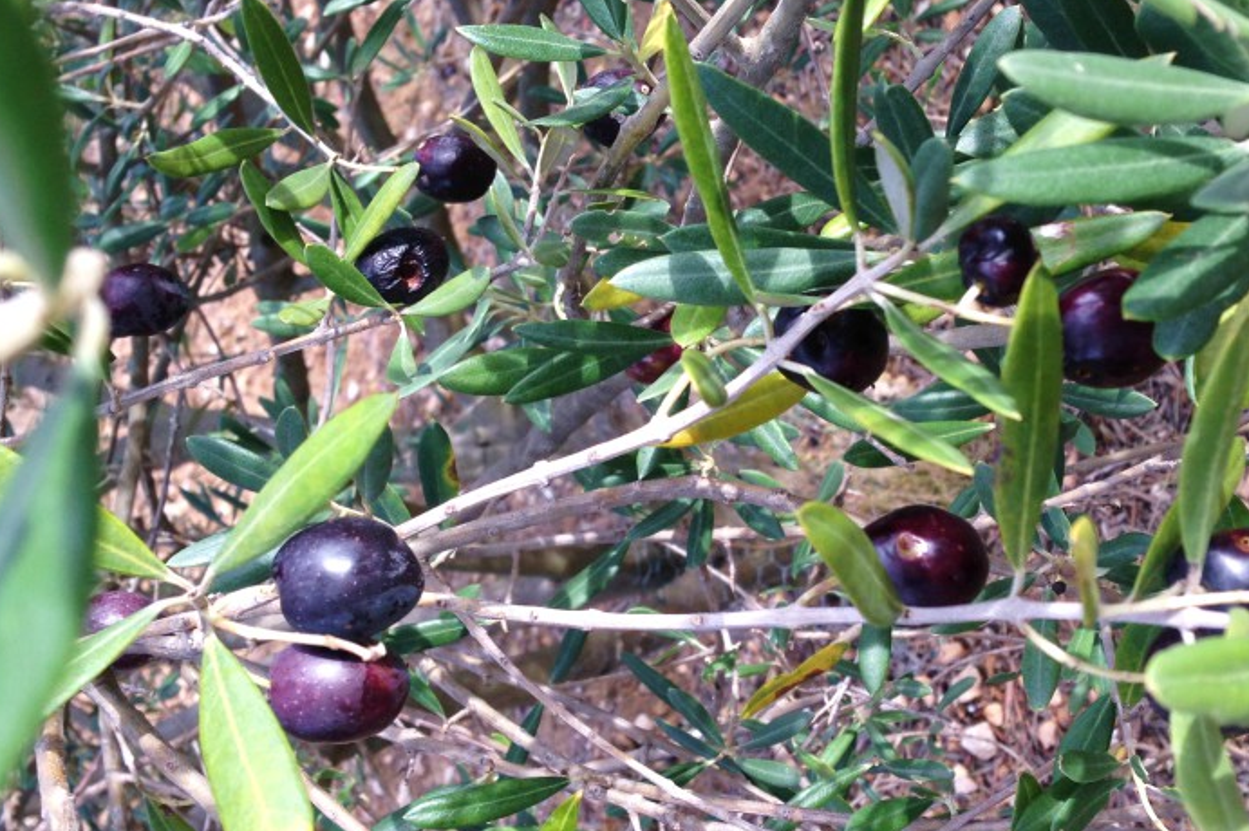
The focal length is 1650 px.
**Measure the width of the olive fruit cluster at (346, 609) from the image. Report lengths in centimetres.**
1.7cm

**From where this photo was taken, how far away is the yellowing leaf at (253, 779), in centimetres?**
21.5cm

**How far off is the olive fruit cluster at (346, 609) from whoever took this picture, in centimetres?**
23.9cm

